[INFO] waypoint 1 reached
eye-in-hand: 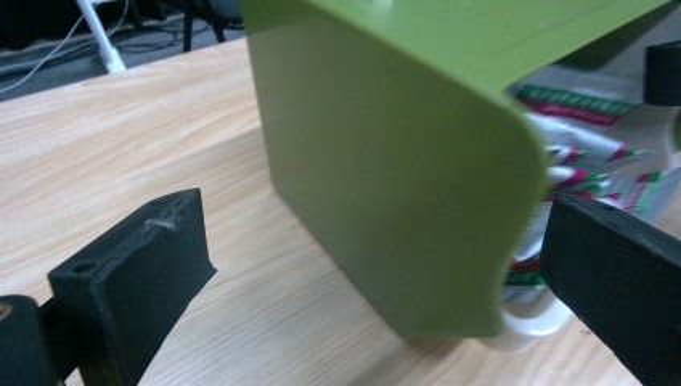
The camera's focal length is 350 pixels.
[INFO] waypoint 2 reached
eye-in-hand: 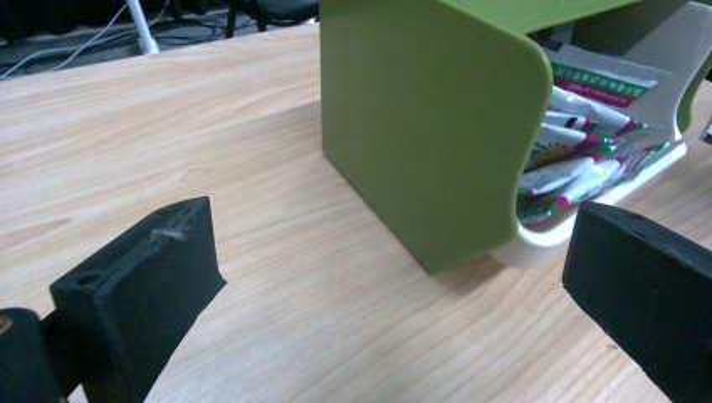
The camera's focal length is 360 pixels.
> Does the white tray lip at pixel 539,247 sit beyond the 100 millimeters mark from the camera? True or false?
True.
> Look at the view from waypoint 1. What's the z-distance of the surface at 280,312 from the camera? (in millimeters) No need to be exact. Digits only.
170
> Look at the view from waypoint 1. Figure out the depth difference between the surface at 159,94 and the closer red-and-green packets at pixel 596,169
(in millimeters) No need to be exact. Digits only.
155
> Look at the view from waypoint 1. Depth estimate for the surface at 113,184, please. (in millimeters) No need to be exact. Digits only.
224
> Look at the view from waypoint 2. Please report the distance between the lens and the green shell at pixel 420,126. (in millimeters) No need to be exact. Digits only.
156
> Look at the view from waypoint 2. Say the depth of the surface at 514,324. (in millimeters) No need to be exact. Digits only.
181
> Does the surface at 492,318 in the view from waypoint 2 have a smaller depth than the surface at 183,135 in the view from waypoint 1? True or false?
True.
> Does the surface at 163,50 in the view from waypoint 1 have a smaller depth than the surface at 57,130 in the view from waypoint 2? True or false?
False.
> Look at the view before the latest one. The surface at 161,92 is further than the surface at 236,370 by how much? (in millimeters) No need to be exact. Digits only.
142
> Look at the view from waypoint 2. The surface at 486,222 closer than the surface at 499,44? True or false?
False.
